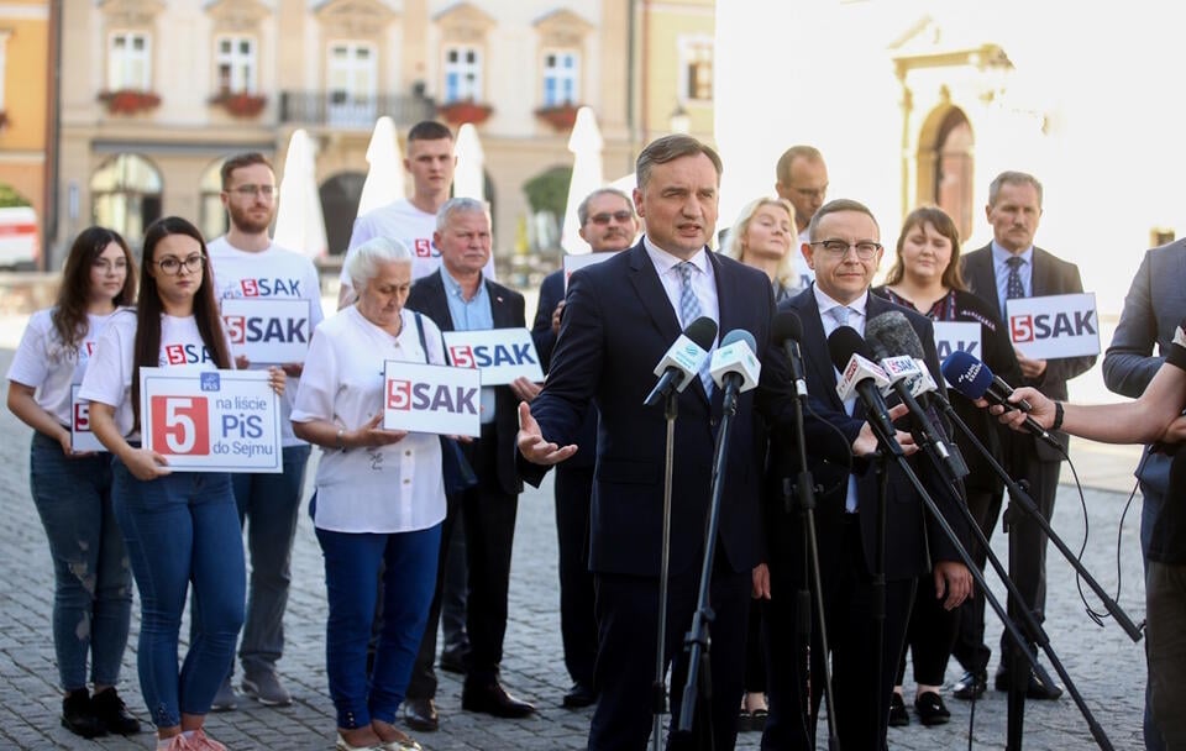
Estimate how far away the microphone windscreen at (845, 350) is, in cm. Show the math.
Edges: (848, 326), (840, 374)
Real span parallel to the image plane ~ 15.7 cm
Apparent span = sqrt((848 - 840)**2 + (374 - 326)**2) = 49 px
Focal length ~ 1740 px
Distance from the camera = focal length * real span / apparent span = 1740 * 15.7 / 49 = 557.5 cm
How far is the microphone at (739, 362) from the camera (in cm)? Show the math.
Edges: (740, 329), (740, 393)
Real span parallel to the image plane ~ 17.7 cm
Apparent span = 393 - 329 = 64 px
Distance from the camera = focal length * real span / apparent span = 1740 * 17.7 / 64 = 481.2 cm
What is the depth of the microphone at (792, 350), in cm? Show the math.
Edges: (787, 310), (796, 395)
Real span parallel to the image plane ~ 26.2 cm
Apparent span = sqrt((796 - 787)**2 + (395 - 310)**2) = 85 px
Distance from the camera = focal length * real span / apparent span = 1740 * 26.2 / 85 = 536.3 cm
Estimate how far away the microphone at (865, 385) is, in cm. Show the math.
Edges: (854, 329), (883, 449)
Real span parallel to the image plane ~ 35.8 cm
Apparent span = sqrt((883 - 854)**2 + (449 - 329)**2) = 123 px
Distance from the camera = focal length * real span / apparent span = 1740 * 35.8 / 123 = 506.4 cm
